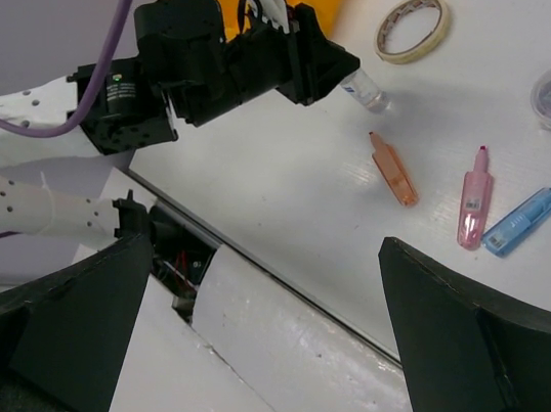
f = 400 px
Input: Could you estimate how far the spot at pixel (12,173) is from the camera? Answer in cm. A rough figure will do. Just the number.
Output: 76
Input: Looking at this photo, what's the depth of the spot at pixel (131,242)? Answer in cm. A rough figure will do. Just the number.
Output: 13
Input: Which object, the spot at pixel (436,92) or the spot at pixel (29,366), has more distance to the camera?
Output: spot at pixel (436,92)
Input: Distance of the spot at pixel (131,242) relative to the spot at pixel (56,369)? Answer in cm. A rough figure will do. Just the number.
Output: 5
Input: Let me know the depth of the spot at pixel (56,369). Answer in cm. A rough figure will do. Just the number.
Output: 9
Input: the depth at the spot at pixel (474,225)? Answer in cm. A rough figure will do. Just the number.
Output: 42
Input: Work out how far the spot at pixel (347,395) is from the camera's viewpoint. Answer in cm. A rough figure will do. Just the number.
Output: 48
